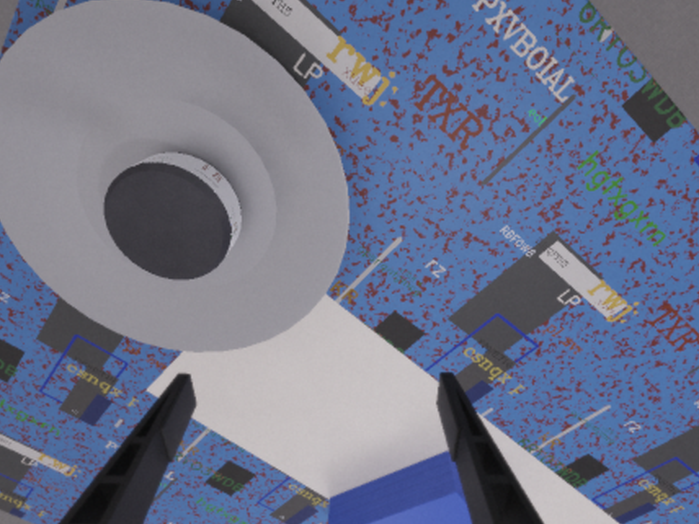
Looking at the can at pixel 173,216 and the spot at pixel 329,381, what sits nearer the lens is the can at pixel 173,216.
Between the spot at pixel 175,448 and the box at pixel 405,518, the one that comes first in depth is the spot at pixel 175,448.
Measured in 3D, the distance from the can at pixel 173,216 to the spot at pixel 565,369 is 0.343 meters.
